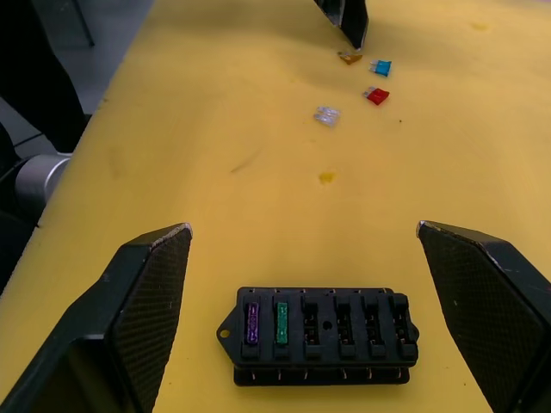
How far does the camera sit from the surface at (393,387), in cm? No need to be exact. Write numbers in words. nineteen centimetres
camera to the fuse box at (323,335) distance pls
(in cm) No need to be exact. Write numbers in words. seventeen centimetres
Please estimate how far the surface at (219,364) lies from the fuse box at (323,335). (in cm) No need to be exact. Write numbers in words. six centimetres
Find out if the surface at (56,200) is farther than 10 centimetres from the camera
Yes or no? yes
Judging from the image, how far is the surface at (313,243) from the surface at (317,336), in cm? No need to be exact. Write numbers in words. seven centimetres
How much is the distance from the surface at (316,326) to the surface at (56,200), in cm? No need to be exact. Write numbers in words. nineteen centimetres
